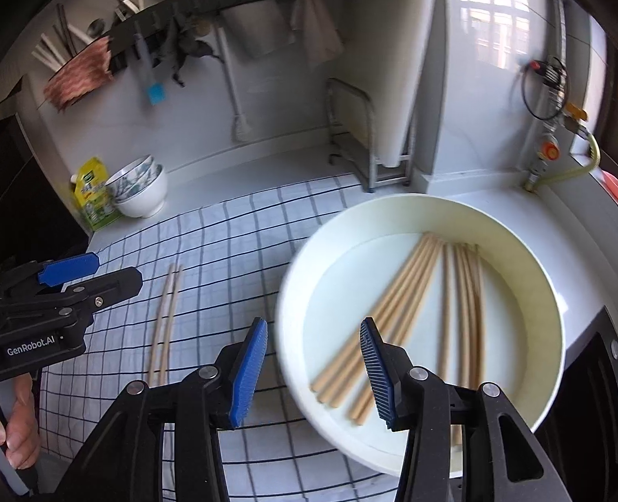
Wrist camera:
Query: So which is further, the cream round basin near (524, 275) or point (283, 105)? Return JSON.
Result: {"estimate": "point (283, 105)"}
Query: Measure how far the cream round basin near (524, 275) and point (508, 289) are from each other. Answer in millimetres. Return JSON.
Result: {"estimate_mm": 30}
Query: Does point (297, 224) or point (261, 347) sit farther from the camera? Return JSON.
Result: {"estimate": "point (297, 224)"}
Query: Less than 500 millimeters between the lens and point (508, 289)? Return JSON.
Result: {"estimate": true}
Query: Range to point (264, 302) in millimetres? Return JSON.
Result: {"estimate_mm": 300}
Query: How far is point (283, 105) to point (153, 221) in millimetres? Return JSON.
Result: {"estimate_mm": 372}
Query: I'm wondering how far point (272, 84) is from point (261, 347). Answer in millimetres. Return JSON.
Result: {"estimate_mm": 510}
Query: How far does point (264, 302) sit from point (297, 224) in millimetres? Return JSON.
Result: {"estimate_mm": 137}
